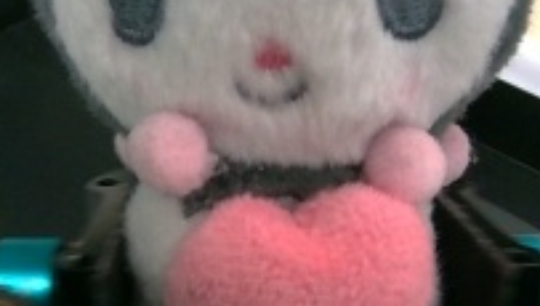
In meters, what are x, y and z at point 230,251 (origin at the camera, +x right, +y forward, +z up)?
(-0.005, 0.066, -0.011)

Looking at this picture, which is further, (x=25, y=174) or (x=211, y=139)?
(x=25, y=174)

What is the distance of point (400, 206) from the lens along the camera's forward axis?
0.071 metres

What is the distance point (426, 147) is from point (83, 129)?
151 mm

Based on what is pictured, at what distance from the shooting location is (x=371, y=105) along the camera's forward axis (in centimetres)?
6.7

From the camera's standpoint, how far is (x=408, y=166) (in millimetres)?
70

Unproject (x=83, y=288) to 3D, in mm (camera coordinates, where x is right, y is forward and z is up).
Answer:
(-24, 72, -18)

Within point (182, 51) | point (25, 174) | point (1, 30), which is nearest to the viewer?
point (182, 51)

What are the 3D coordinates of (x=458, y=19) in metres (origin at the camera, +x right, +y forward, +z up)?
(0.020, 0.065, 0.014)

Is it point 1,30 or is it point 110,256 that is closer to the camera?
point 110,256

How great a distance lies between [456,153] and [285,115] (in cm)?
2.8

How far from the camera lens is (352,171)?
7.3 cm

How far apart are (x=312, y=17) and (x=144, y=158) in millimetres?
25

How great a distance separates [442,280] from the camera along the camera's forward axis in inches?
3.47

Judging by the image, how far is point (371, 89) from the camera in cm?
6.6

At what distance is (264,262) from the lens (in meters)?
0.065

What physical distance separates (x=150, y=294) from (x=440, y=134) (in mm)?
42

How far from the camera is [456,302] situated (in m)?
0.084

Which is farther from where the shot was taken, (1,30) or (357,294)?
(1,30)

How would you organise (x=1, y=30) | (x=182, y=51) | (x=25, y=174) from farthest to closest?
(x=1, y=30), (x=25, y=174), (x=182, y=51)

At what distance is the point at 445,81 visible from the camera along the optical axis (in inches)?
2.70

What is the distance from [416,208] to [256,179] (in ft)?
0.066

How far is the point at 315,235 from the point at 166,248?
0.019m
